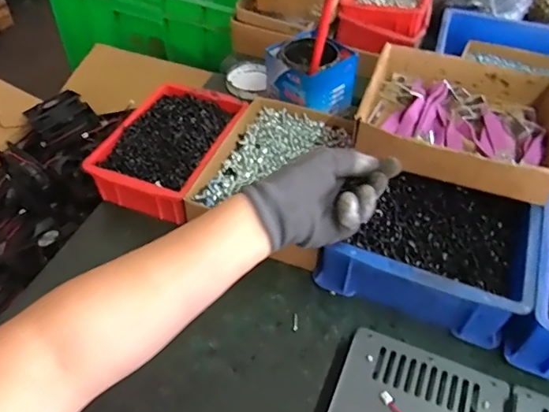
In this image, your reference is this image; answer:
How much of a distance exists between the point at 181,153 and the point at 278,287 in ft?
0.632

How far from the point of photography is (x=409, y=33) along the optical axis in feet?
2.499

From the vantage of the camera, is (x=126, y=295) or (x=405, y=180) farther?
(x=405, y=180)

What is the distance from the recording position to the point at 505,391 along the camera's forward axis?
1.432 feet

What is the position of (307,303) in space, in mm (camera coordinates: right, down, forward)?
(35, 104, 510)

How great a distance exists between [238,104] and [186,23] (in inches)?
16.05

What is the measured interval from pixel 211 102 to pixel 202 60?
1.402ft

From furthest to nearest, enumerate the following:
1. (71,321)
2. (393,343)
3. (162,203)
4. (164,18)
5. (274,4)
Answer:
1. (164,18)
2. (274,4)
3. (162,203)
4. (393,343)
5. (71,321)

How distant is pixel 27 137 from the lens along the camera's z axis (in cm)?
85.0

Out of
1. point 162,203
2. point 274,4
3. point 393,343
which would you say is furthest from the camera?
point 274,4

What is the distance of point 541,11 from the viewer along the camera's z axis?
872mm

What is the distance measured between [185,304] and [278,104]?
0.366 metres

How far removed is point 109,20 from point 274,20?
436 millimetres

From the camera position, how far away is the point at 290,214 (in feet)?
1.326

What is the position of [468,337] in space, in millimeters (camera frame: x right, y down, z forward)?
(195, 133, 479)

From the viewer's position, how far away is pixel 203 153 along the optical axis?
57.5cm

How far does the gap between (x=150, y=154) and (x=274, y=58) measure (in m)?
0.226

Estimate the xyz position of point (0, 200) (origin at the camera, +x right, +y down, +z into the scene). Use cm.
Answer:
(-43.1, -0.9, 76.9)

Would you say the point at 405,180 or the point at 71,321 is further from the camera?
the point at 405,180

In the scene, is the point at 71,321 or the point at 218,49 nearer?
the point at 71,321

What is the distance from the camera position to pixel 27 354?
0.314 m

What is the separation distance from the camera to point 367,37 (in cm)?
78.0

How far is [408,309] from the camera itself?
497mm
